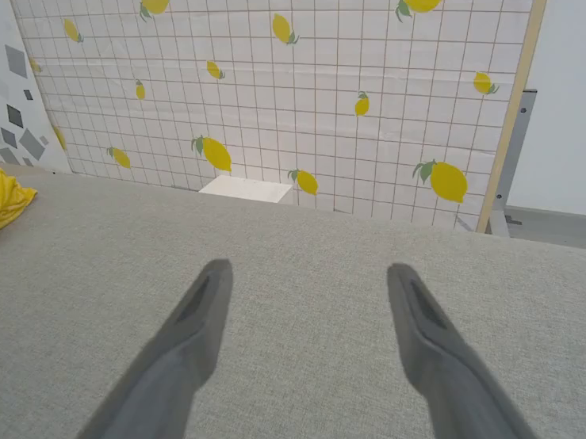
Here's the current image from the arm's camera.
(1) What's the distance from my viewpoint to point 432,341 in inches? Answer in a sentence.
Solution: The depth is 3 inches.
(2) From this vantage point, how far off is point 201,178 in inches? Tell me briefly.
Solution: 44 inches from the camera.
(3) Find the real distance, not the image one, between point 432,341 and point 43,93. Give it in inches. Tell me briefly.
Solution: ~55 inches
